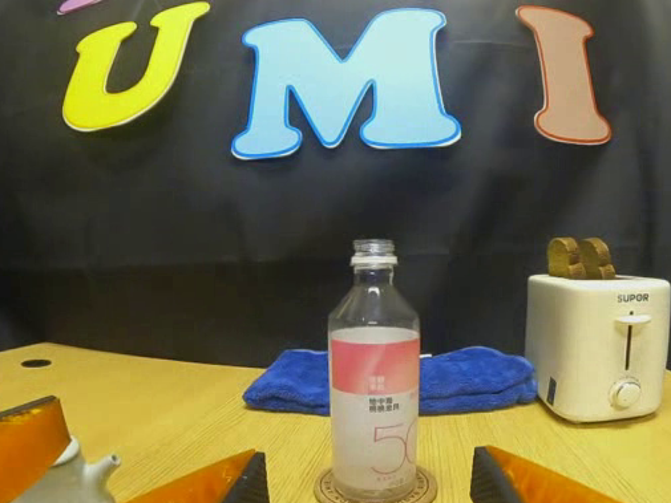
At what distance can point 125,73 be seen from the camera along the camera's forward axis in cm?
67.7

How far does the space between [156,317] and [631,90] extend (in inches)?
36.33

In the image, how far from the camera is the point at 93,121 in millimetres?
674

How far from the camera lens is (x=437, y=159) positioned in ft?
1.93

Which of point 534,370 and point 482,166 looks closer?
point 534,370

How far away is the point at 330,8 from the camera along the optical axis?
62.2 cm

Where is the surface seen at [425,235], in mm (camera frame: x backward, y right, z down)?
(-590, 128, -26)

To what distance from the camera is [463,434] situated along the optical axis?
0.35m

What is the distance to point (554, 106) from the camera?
0.57 meters

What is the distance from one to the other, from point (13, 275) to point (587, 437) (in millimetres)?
990

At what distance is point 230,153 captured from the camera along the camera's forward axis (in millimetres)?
629

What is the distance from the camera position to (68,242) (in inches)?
27.01

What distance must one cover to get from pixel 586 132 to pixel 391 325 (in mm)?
552

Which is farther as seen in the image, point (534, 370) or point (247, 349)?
point (247, 349)

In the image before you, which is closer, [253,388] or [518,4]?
[253,388]

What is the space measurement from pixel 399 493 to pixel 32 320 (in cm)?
81.2

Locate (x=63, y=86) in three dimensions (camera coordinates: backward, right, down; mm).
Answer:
(-702, -590, -408)
